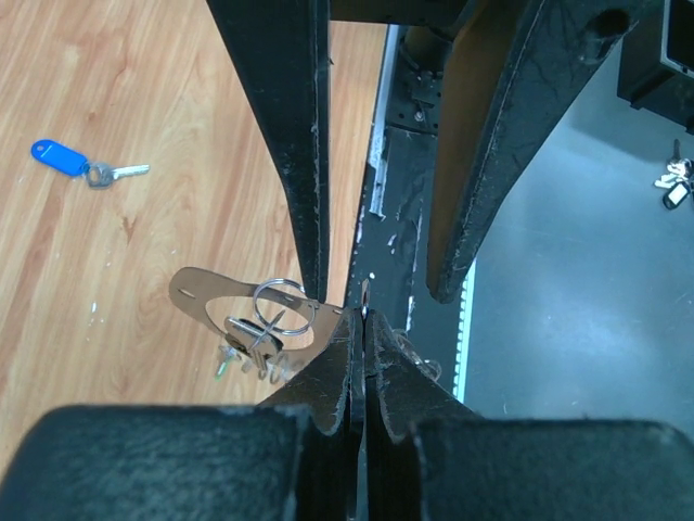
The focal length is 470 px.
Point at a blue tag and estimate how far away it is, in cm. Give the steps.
Pixel: (61, 157)
Edges: (33, 144), (86, 169)
Size in the image = √((86 − 33)² + (169 − 144)²) = 59 px
Real size ≈ 4.9 cm
Depth = focal length × real size ÷ size in the image = 470 × 4.9 ÷ 59 = 39.0 cm
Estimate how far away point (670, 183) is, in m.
0.59
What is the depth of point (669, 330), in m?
0.54
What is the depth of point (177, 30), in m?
0.47
